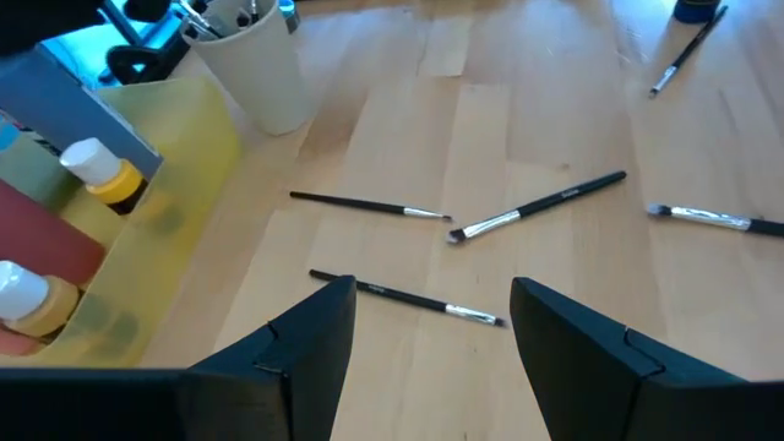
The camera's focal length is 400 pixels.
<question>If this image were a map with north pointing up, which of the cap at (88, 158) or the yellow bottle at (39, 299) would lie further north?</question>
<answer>the cap</answer>
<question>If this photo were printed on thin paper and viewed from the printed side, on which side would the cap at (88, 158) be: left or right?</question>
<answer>left</answer>
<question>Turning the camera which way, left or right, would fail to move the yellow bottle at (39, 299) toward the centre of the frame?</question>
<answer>right</answer>
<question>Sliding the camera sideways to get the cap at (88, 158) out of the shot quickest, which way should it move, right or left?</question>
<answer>right</answer>
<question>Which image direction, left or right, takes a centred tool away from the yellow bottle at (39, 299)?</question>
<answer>right</answer>
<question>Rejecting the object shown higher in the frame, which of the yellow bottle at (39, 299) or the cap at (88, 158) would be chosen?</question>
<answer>the yellow bottle</answer>
